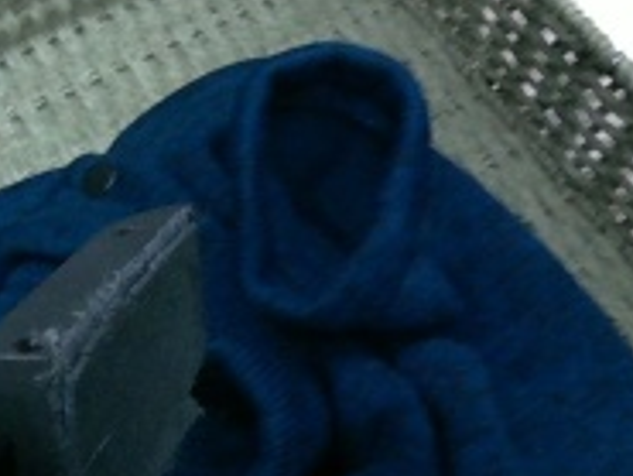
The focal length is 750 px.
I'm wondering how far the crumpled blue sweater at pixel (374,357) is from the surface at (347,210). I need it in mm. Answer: 45mm
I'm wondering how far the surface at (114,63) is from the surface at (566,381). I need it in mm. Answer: 187mm
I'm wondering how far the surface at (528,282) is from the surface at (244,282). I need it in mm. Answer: 82mm
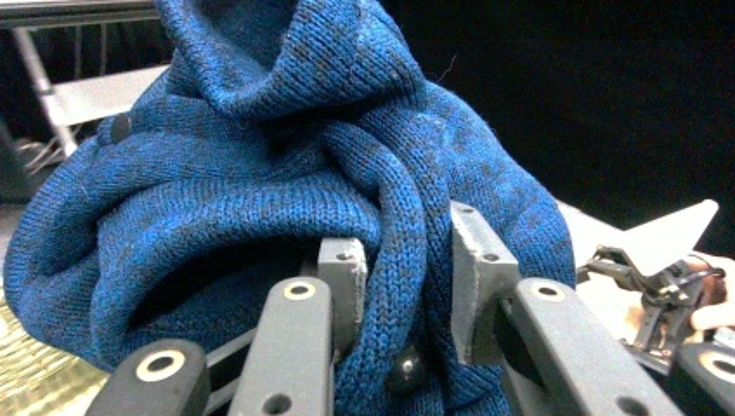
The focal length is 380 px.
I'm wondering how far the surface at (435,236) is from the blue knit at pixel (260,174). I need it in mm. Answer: 47mm
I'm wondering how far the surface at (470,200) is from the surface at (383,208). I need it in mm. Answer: 37mm
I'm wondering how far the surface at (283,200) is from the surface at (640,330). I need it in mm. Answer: 431mm
